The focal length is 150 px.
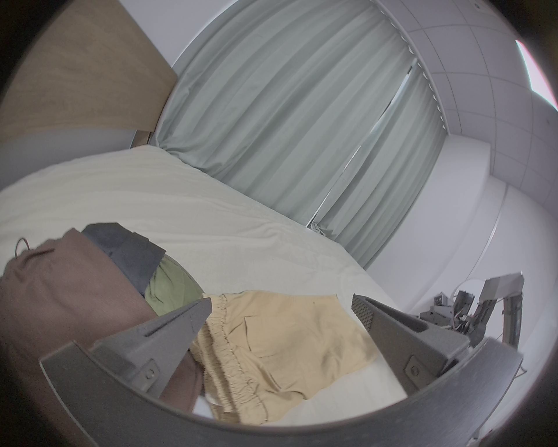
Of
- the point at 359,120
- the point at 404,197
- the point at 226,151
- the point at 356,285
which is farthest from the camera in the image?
the point at 404,197

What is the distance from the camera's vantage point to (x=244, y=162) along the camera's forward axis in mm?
1027

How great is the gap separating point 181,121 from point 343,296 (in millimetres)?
1315

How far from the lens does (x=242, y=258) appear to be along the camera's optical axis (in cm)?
41.6

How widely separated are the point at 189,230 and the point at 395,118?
1.918 meters

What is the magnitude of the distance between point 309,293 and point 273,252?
0.198 m

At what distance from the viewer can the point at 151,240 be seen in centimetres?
25.2

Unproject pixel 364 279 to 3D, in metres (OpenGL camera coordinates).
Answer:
(0.649, -0.421, -1.004)

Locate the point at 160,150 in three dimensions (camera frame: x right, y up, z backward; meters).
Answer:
(-0.747, 0.462, -0.743)

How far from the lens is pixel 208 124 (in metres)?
0.813

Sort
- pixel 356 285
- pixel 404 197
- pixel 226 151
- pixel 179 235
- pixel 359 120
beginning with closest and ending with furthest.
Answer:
pixel 179 235 < pixel 356 285 < pixel 226 151 < pixel 359 120 < pixel 404 197

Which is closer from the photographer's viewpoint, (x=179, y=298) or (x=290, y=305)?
(x=179, y=298)

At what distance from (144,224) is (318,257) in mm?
776

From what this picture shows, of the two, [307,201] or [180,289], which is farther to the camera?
[307,201]

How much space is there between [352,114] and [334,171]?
530 mm

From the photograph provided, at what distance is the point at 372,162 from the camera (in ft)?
4.047

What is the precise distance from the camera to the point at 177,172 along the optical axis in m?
0.648

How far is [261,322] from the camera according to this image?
232mm

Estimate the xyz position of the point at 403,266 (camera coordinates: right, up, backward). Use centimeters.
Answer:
(167.7, -57.9, -163.0)

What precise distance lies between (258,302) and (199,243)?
0.215 meters

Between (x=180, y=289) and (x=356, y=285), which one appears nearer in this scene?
(x=180, y=289)

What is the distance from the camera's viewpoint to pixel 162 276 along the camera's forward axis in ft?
0.596

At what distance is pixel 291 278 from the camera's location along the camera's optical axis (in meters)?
0.470
